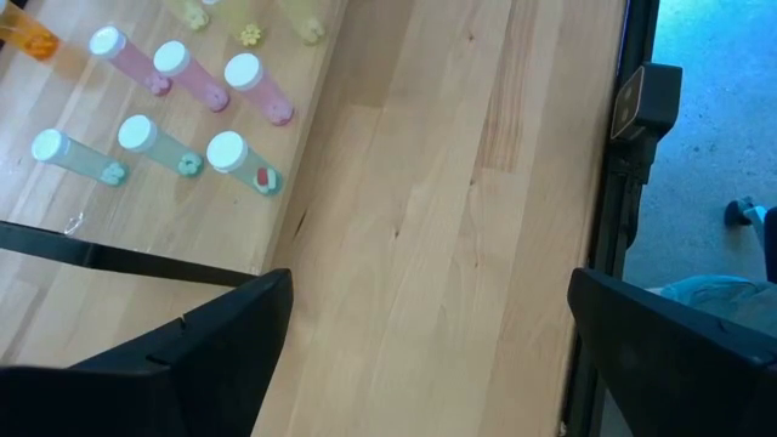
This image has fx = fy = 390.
**Suppose you skip the pink bottle at 176,64 except when it is farther from the camera than the orange bottle at 26,34. Do you skip the pink bottle at 176,64?**
yes

**If the frame were rotated by two half-turns, where would the orange bottle at 26,34 sit relative to the pink bottle at 176,64, left or right?**
left

**In the OpenGL convention, where the camera looks down the negative z axis, which object has the more negative z value, the pink bottle at 176,64 or the orange bottle at 26,34?**
the orange bottle

**If this photo were rotated a quarter turn clockwise, which part would the pink bottle at 176,64 end up in, bottom or top?**
top

**If a scanner bar swept this photo starting at its right side, which would it pass over later, the orange bottle at 26,34 or the white-capped green medicine bottle at 143,138?**
the orange bottle

